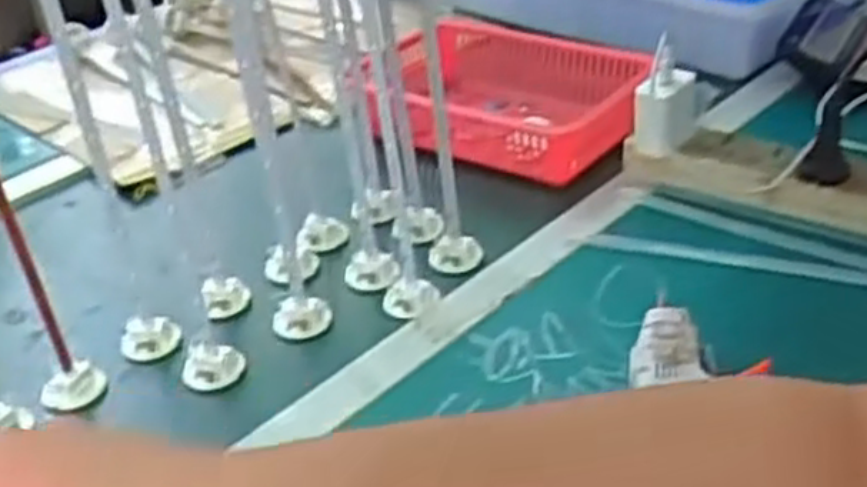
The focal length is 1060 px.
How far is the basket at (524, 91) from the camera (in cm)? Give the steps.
Edges: (403, 80), (633, 128)
True span ≈ 20.2 cm
Apparent span = sqrt((633 - 403)^2 + (128 - 80)^2) = 235 px
Depth = focal length * true span / apparent span = 1060 * 20.2 / 235 = 91.1 cm
